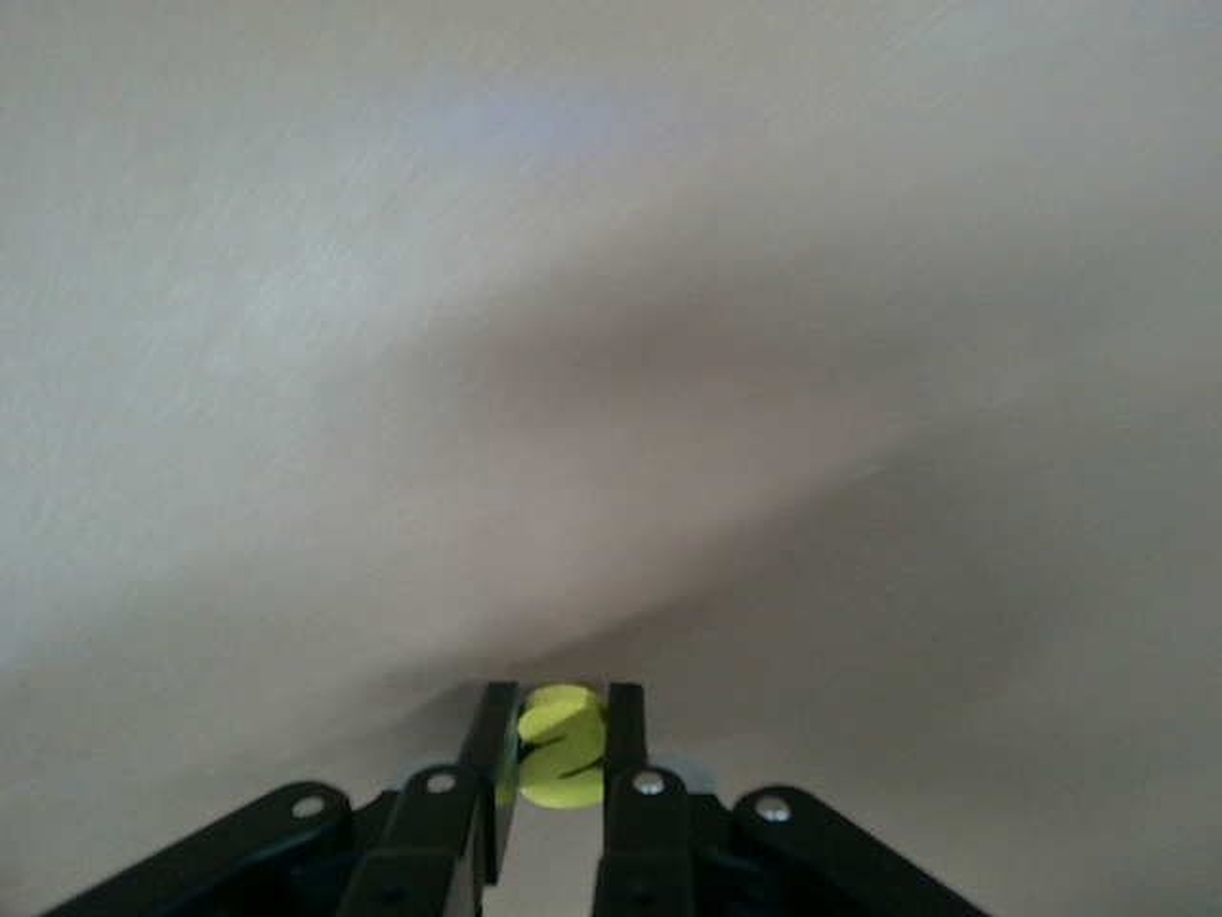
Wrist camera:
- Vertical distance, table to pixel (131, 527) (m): 0.000
